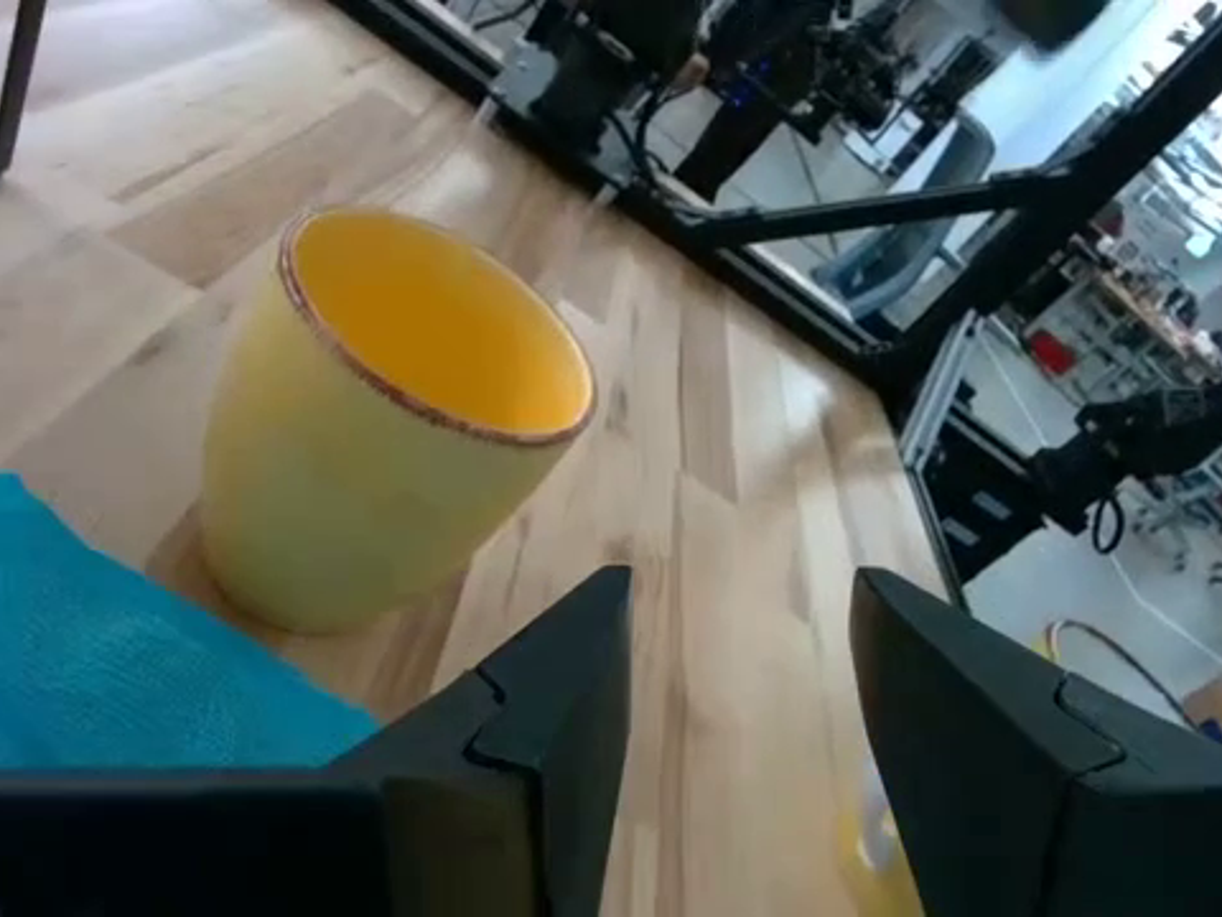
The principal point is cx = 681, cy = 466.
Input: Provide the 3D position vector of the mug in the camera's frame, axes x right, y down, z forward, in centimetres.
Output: (-8.0, 0.4, 19.5)
